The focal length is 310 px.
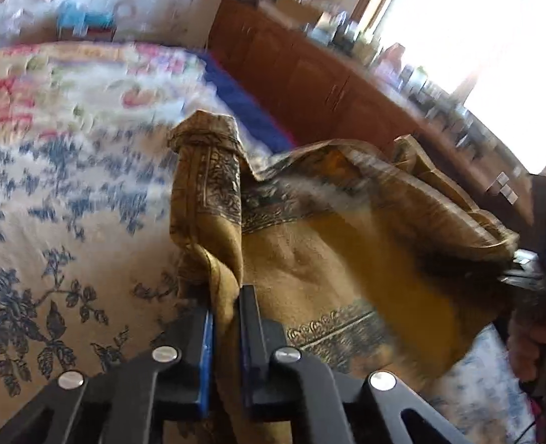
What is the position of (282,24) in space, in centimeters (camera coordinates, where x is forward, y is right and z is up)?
(141.2, 8.3, 105.7)

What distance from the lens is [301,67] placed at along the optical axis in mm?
1420

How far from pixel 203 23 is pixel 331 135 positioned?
1.212 metres

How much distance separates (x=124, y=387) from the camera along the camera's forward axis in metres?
0.058

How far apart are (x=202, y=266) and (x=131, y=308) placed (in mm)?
64

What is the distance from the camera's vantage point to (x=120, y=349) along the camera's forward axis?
0.132m

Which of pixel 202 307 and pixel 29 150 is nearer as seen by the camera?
pixel 202 307

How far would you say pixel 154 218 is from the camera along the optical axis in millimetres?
193

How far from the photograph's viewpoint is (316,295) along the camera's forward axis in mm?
146

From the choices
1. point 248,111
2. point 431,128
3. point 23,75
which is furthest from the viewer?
point 431,128

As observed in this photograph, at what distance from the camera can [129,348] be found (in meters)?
0.135

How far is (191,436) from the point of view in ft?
0.370

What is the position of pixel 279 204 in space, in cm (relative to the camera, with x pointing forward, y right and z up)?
(17.2, 0.4, 0.9)

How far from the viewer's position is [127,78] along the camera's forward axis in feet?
2.697

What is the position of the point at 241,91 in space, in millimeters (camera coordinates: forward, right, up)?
(1080, -110, 488)

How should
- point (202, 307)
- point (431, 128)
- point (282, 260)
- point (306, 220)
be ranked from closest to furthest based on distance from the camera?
point (202, 307), point (282, 260), point (306, 220), point (431, 128)

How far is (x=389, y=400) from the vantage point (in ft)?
0.195

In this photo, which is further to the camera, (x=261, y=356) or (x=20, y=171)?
(x=20, y=171)

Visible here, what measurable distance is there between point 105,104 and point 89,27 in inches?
37.63

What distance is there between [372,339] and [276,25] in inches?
67.91

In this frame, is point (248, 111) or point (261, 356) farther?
point (248, 111)

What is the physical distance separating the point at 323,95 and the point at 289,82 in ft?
0.764

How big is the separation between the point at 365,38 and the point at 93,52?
4.512 feet
